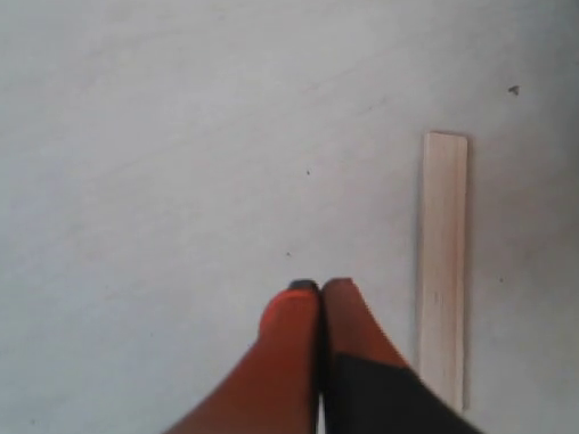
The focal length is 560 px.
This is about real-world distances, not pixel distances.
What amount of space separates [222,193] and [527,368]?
0.14 metres

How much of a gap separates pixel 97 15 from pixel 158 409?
143 mm

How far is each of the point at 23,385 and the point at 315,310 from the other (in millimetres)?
134

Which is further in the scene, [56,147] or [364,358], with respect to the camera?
[56,147]

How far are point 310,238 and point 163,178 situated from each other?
0.194ft

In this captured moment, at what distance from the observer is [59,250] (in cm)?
19.9

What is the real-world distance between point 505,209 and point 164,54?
0.15m

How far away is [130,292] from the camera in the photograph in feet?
0.66

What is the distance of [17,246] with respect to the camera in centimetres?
19.6

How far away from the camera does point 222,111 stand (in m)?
0.21

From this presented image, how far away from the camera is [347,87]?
0.22 m

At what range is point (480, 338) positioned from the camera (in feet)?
0.73

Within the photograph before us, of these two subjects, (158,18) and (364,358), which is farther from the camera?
(158,18)

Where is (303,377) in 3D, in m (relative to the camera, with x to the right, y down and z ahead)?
(0.002, 0.022, 0.081)

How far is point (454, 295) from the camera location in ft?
0.73

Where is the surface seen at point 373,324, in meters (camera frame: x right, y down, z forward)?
(0.014, 0.018, 0.097)

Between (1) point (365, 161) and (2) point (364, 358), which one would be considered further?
(1) point (365, 161)

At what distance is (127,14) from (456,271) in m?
0.16

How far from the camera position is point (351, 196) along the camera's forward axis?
22.0 cm

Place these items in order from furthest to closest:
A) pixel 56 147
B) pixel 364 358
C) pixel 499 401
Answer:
pixel 499 401, pixel 56 147, pixel 364 358

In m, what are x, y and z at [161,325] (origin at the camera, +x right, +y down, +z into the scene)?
(-0.044, 0.037, 0.202)

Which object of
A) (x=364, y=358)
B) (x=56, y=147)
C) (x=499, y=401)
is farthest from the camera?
(x=499, y=401)

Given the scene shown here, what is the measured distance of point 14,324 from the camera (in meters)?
0.19
